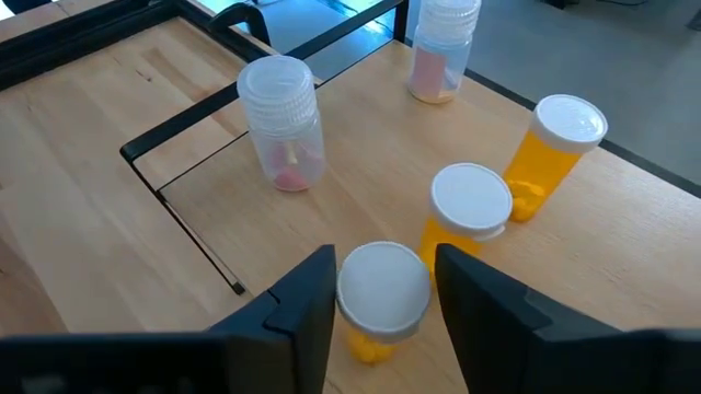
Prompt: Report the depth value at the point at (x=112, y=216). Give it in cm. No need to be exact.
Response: 34cm

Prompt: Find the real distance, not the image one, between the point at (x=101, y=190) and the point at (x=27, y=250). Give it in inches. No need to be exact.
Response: 3in

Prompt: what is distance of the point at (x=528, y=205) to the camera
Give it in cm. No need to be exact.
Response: 17cm

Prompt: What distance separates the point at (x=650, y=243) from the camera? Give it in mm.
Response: 165mm

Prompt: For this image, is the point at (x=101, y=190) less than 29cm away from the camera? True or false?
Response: false

